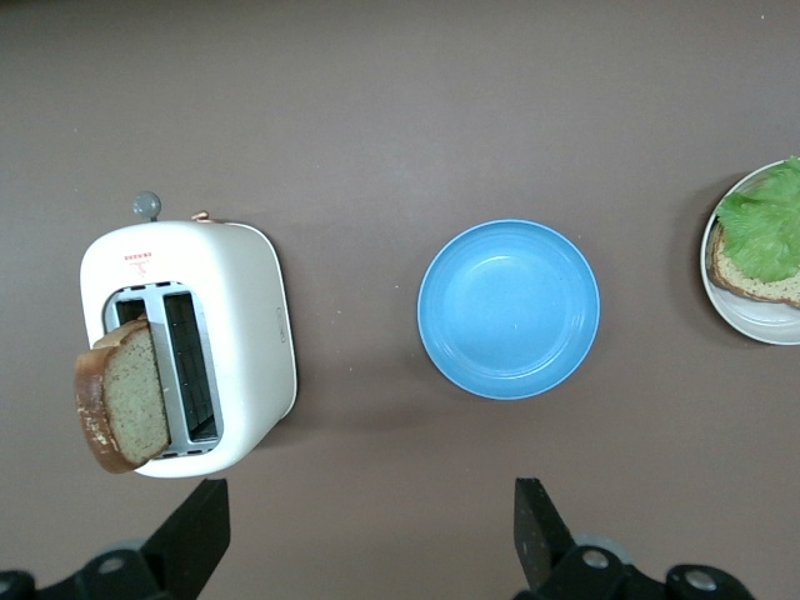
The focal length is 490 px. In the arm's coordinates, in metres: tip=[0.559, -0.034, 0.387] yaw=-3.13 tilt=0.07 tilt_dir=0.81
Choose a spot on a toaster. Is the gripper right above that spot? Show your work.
Toaster: pixel (204, 278)
Going straight down, the gripper lands at: (412, 311)
Offset right in the image ≈ -0.166 m
Offset up in the image ≈ 0.054 m
Image right, in the arm's axes = (cos(yaw), sin(yaw)) = (cos(-3.13), sin(-3.13)) = (-1.000, -0.012)
Image up, in the arm's axes = (-sin(yaw), cos(yaw)) = (0.012, -1.000)
Move = offset right × image right + offset up × image up = -0.166 × (-1.000, -0.012) + 0.054 × (0.012, -1.000) = (0.167, -0.052) m
Target = tip + move = (0.559, -0.034) + (0.167, -0.052) = (0.726, -0.086) m
Length of the move = √(0.167² + (-0.052)²) = 0.175 m
Lined up (within 0.02 m)? 0.175 ≥ 0.02, so no
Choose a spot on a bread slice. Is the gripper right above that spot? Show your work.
Bread slice: pixel (118, 384)
Going straight down, the gripper lands at: (412, 311)
Offset right in the image ≈ -0.211 m
Offset up in the image ≈ -0.020 m
Image right, in the arm's axes = (cos(yaw), sin(yaw)) = (cos(-3.13), sin(-3.13)) = (-1.000, -0.012)
Image up, in the arm's axes = (-sin(yaw), cos(yaw)) = (0.012, -1.000)
Move = offset right × image right + offset up × image up = -0.211 × (-1.000, -0.012) + (-0.020) × (0.012, -1.000) = (0.211, 0.023) m
Target = tip + move = (0.559, -0.034) + (0.211, 0.023) = (0.770, -0.011) m
Length of the move = √(0.211² + 0.023²) = 0.212 m
Lined up (within 0.02 m)? 0.212 ≥ 0.02, so no
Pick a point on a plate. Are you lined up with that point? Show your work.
Plate: pixel (509, 296)
Going straight down, the gripper lands at: (412, 311)
Offset right in the image ≈ 0.108 m
Offset up in the image ≈ 0.016 m
Image right, in the arm's axes = (cos(yaw), sin(yaw)) = (cos(-3.13), sin(-3.13)) = (-1.000, -0.012)
Image up, in the arm's axes = (-sin(yaw), cos(yaw)) = (0.012, -1.000)
Move = offset right × image right + offset up × image up = 0.108 × (-1.000, -0.012) + 0.016 × (0.012, -1.000) = (-0.108, -0.017) m
Target = tip + move = (0.559, -0.034) + (-0.108, -0.017) = (0.451, -0.051) m
Length of the move = √((-0.108)² + (-0.017)²) = 0.109 m
Lined up (within 0.02 m)? 0.109 ≥ 0.02, so no
